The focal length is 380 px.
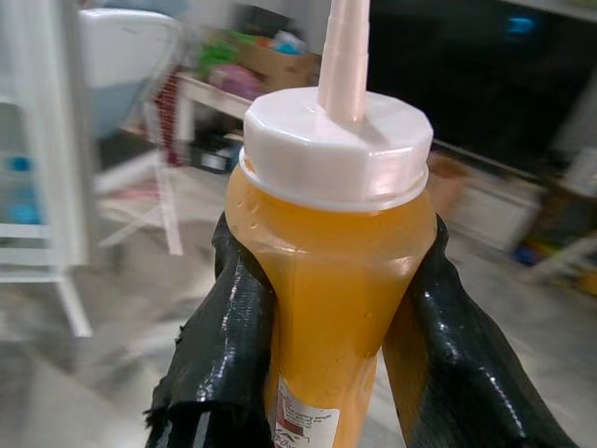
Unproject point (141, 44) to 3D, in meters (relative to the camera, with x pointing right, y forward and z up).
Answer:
(-0.356, 0.863, 0.398)

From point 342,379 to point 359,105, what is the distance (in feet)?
0.19

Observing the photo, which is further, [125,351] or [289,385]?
[125,351]

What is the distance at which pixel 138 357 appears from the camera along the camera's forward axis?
93.3cm

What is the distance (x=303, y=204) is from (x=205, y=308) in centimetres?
2.3

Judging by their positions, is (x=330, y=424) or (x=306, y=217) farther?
(x=330, y=424)

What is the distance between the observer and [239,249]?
0.07 meters

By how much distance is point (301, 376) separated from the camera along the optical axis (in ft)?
0.28

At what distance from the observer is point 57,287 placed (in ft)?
3.48

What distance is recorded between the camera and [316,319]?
0.230 ft

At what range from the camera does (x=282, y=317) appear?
0.07 meters

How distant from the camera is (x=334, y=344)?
7.5cm

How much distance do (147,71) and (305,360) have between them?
3.448 feet

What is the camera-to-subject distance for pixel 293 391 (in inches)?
3.51

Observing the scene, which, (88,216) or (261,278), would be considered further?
(88,216)

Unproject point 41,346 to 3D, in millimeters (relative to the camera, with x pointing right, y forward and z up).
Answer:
(-612, 906, -304)

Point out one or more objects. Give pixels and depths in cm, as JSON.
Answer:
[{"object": "orange sauce bottle", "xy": [330, 272], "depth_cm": 6.3}, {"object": "white cap", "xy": [337, 148], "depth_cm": 5.6}]

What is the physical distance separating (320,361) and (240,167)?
0.04 m
